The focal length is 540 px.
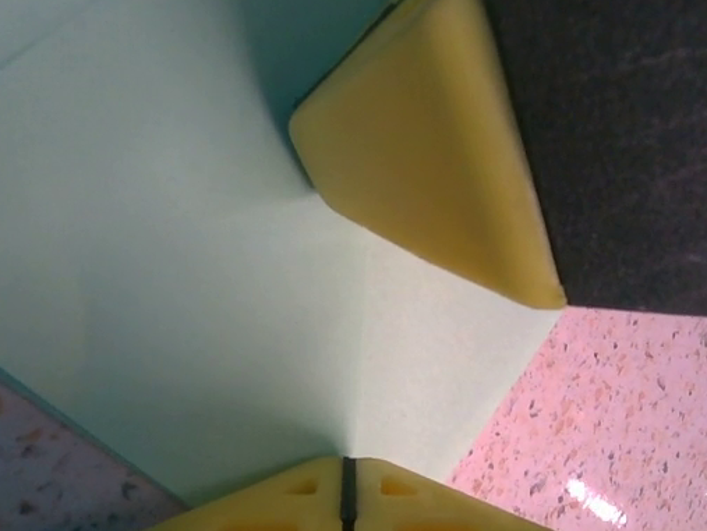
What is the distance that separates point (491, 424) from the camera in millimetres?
116

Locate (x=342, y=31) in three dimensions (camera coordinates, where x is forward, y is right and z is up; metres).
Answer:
(0.083, -0.002, 0.035)

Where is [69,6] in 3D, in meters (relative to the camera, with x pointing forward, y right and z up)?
(0.063, -0.033, 0.030)

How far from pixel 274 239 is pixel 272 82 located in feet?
0.073

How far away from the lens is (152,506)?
2.96 inches

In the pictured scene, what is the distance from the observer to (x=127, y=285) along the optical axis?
2.75 inches

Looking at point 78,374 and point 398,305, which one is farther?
point 398,305

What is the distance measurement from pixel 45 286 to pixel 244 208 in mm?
28

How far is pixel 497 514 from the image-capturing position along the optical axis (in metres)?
0.068

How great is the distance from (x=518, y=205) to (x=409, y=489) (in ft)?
0.147

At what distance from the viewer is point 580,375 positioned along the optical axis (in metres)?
0.133

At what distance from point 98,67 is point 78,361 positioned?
36 mm

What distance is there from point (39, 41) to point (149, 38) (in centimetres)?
1.3

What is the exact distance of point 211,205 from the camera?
0.075m

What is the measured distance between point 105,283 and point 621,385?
131 mm

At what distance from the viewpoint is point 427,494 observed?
7.4 centimetres

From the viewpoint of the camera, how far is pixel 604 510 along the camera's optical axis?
0.148 meters

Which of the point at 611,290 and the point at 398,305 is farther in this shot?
the point at 398,305

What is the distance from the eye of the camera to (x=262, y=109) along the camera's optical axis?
0.255 ft

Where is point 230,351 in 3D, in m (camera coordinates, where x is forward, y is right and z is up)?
(0.079, -0.018, -0.013)
